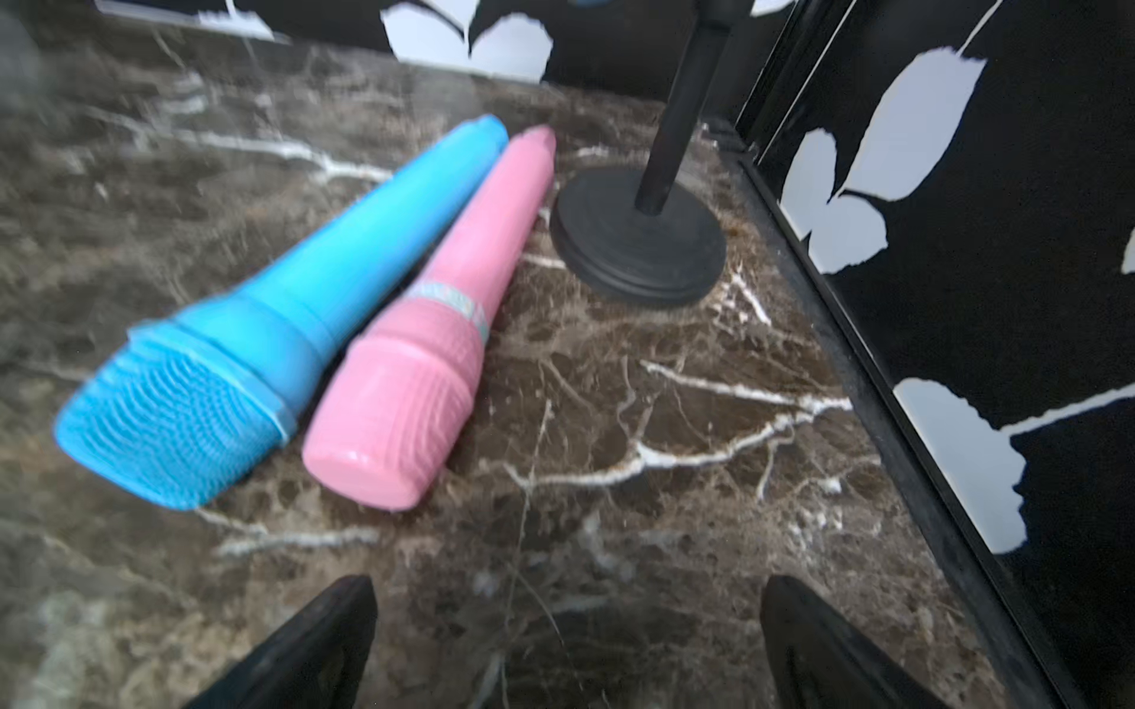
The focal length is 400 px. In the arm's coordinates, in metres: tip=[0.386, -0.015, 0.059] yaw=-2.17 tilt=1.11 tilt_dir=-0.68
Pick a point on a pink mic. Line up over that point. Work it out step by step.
Pink mic: at (431, 344)
Where the gripper would land: (540, 618)
Gap right in the image: about -0.044 m
Gap up in the image: about 0.068 m
Image right, in the arm's axes = (cos(yaw), sin(yaw)) = (cos(-2.17), sin(-2.17)) = (-0.564, -0.826)
Image up, in the arm's axes = (-sin(yaw), cos(yaw)) = (0.826, -0.564)
Move = gap right * image right + gap up * image up = -0.044 * (-0.564, -0.826) + 0.068 * (0.826, -0.564) = (0.081, -0.002) m
Target = tip + move = (0.386, -0.015) + (0.081, -0.002) = (0.467, -0.017) m
Length of the move = sqrt(0.081^2 + (-0.002)^2) = 0.081 m
Lined up already (within 0.02 m)? 0.081 >= 0.02, so no
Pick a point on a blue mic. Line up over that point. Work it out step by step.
Blue mic: at (275, 306)
Where the gripper would land: (540, 618)
Gap right in the image: about -0.097 m
Gap up in the image: about 0.076 m
Image right, in the arm's axes = (cos(yaw), sin(yaw)) = (cos(-2.17), sin(-2.17)) = (-0.564, -0.826)
Image up, in the arm's axes = (-sin(yaw), cos(yaw)) = (0.826, -0.564)
Move = gap right * image right + gap up * image up = -0.097 * (-0.564, -0.826) + 0.076 * (0.826, -0.564) = (0.117, 0.037) m
Target = tip + move = (0.386, -0.015) + (0.117, 0.037) = (0.503, 0.022) m
Length of the move = sqrt(0.117^2 + 0.037^2) = 0.123 m
Lined up already (within 0.02 m)? 0.123 >= 0.02, so no
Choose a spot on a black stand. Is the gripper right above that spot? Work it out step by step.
Black stand: at (639, 251)
Where the gripper would land: (540, 618)
Gap right in the image: about 0.048 m
Gap up in the image: about 0.164 m
Image right, in the arm's axes = (cos(yaw), sin(yaw)) = (cos(-2.17), sin(-2.17)) = (-0.564, -0.826)
Image up, in the arm's axes = (-sin(yaw), cos(yaw)) = (0.826, -0.564)
Move = gap right * image right + gap up * image up = 0.048 * (-0.564, -0.826) + 0.164 * (0.826, -0.564) = (0.108, -0.132) m
Target = tip + move = (0.386, -0.015) + (0.108, -0.132) = (0.494, -0.147) m
Length of the move = sqrt(0.108^2 + (-0.132)^2) = 0.171 m
Lined up (within 0.02 m)? 0.171 >= 0.02, so no
